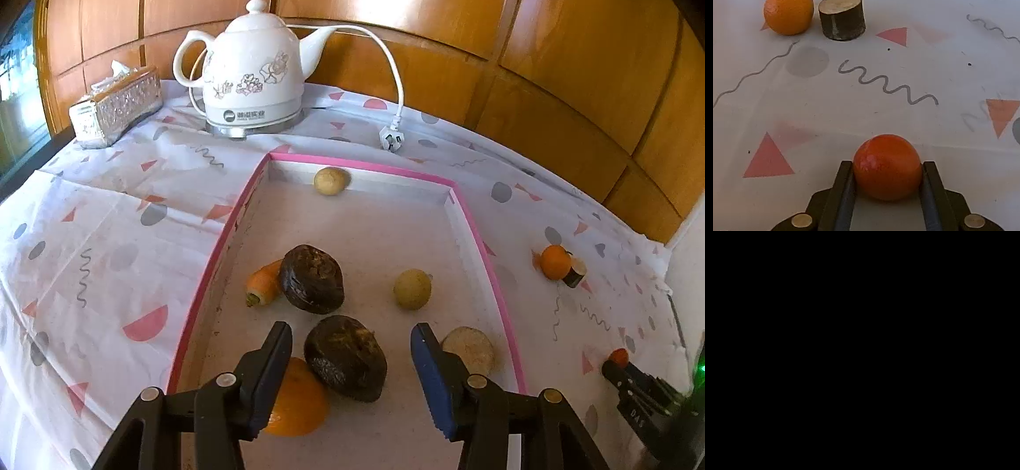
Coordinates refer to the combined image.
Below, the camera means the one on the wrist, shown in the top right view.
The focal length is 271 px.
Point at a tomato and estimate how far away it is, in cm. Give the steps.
Location: (886, 167)
Endpoints: (853, 168), (921, 168)
Apparent size = 921 − 853 = 68 px
Real size ≈ 2.8 cm
Depth = focal length × real size / apparent size = 271 × 2.8 / 68 = 11.2 cm
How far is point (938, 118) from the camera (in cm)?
15.0
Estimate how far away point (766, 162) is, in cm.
12.4
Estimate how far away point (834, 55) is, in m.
0.182
